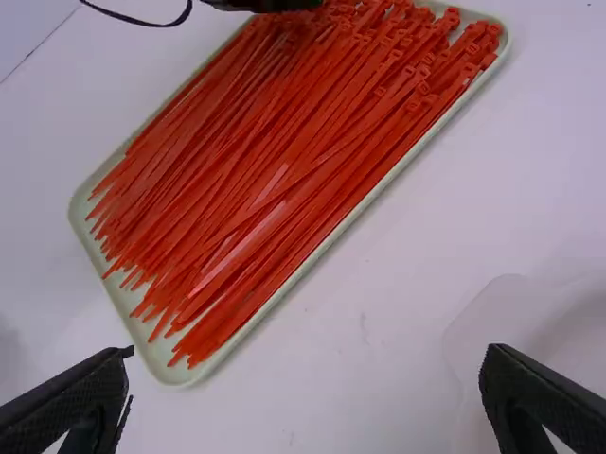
Prompt: So how far away from us is the tray at [180, 371] in this picture in cm?
Response: 26.9 cm

Prompt: Left of the end effector or right of it, where's the tray at [180, 371]?
Response: Left

